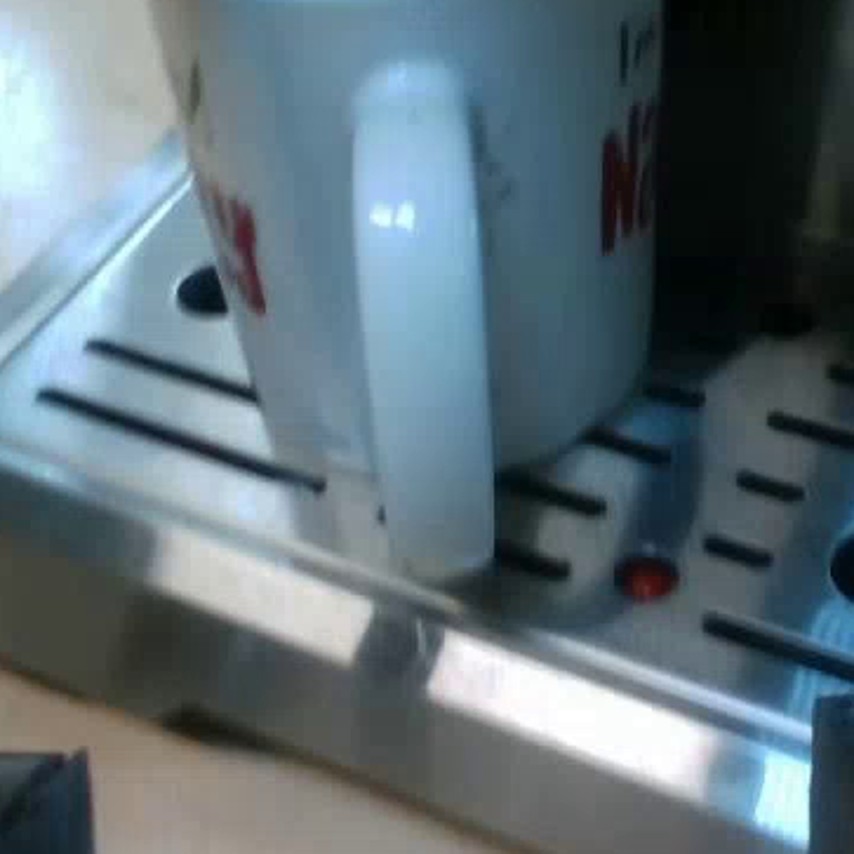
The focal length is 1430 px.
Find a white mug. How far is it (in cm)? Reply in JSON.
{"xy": [424, 139], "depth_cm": 18.6}
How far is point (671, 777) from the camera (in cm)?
22.3
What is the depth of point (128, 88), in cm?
45.6
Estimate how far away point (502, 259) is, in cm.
22.0
